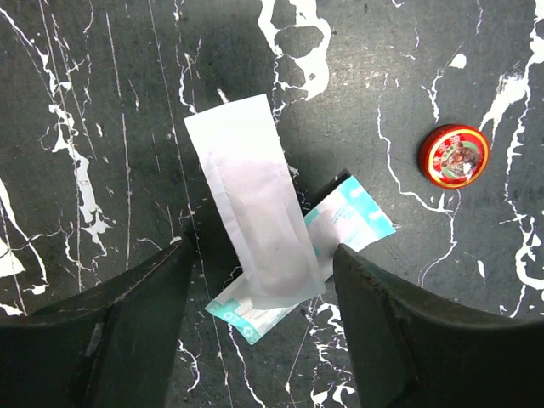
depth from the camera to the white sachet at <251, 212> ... 13.0cm
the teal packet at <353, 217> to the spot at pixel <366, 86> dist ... 5.4cm
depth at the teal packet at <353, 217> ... 14.5cm
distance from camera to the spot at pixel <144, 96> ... 12.8cm
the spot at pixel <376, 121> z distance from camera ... 13.4cm
